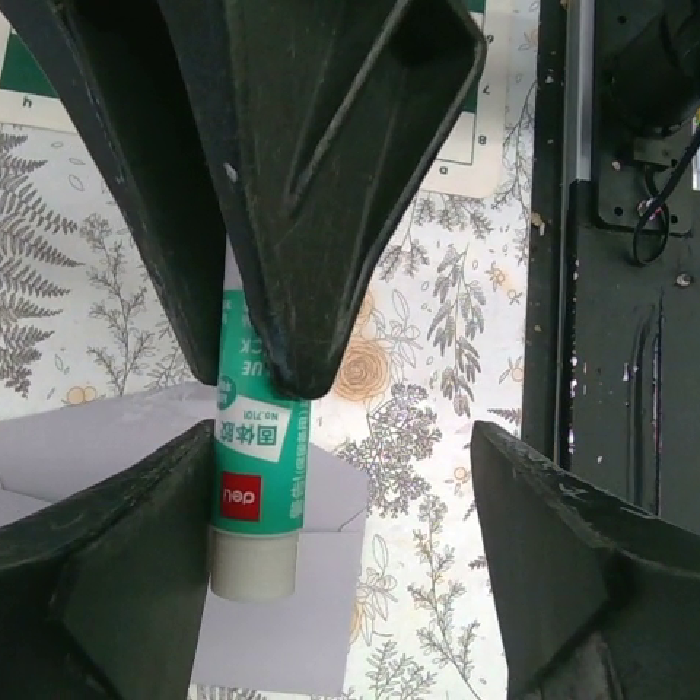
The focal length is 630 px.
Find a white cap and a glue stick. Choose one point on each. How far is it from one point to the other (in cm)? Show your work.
White cap: pixel (250, 560), depth ~ 12.0 cm
Glue stick: pixel (263, 419), depth ~ 12.0 cm
Gap in the image plane ~ 2.7 cm
Depth gap = 12.0 - 12.0 = 0.0 cm
Distance = sqrt(gap in the image plane**2 + depth gap**2) = sqrt(2.7**2 + 0.0**2) = 2.7 cm
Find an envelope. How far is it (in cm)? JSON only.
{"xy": [271, 645], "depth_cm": 35.9}
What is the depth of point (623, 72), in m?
0.402
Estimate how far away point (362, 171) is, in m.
0.123
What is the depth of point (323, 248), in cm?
11.6
